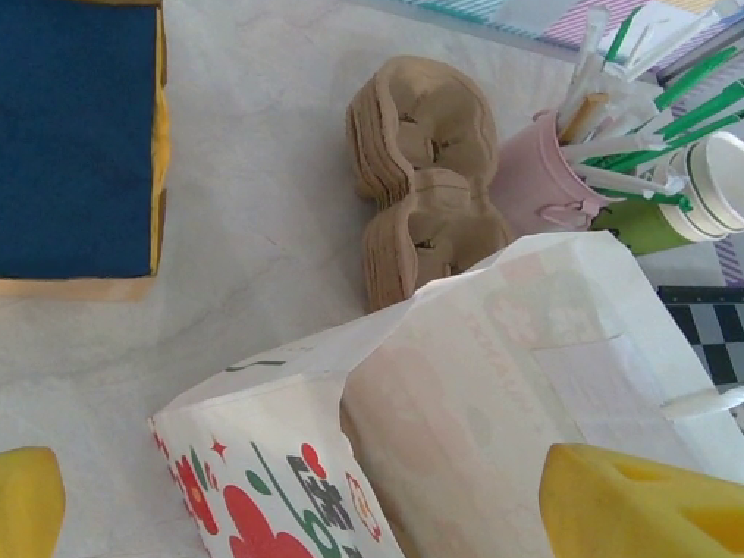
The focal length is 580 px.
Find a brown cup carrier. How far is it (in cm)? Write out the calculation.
Location: (418, 124)
Edges: (357, 187), (496, 168)
Span in the image = sqrt((496 - 357)^2 + (187 - 168)^2) = 140 px
Physical span: about 10.8 cm
Distance from the camera = focal length * physical span / span in the image = 580 * 10.8 / 140 = 44.7 cm
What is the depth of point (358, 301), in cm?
45.8
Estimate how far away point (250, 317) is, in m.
0.415
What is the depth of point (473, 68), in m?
0.611
